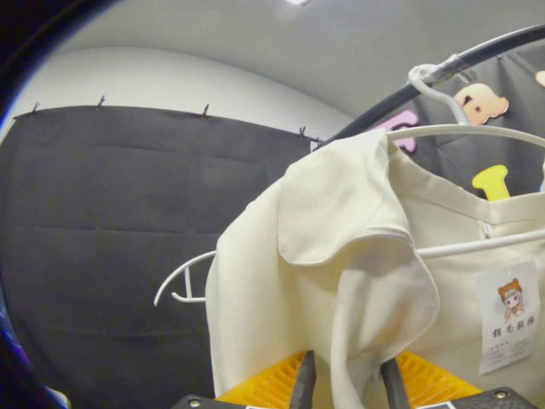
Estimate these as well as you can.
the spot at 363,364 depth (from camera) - 92 mm
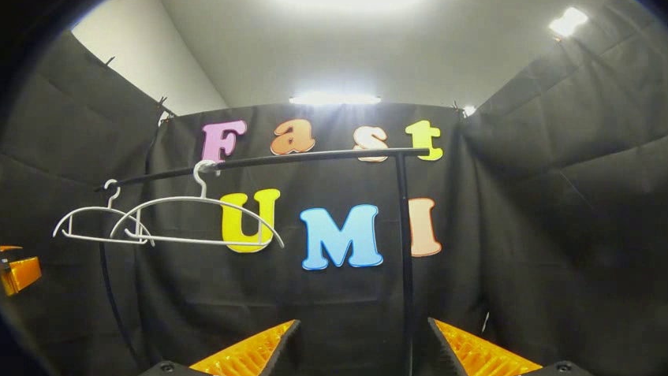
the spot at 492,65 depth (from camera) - 2197 mm
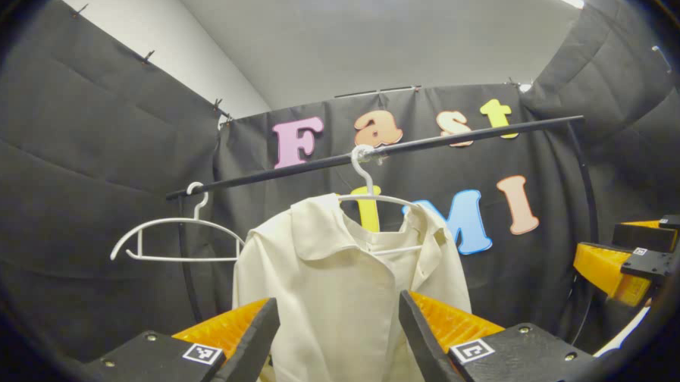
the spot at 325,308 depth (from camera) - 284 mm
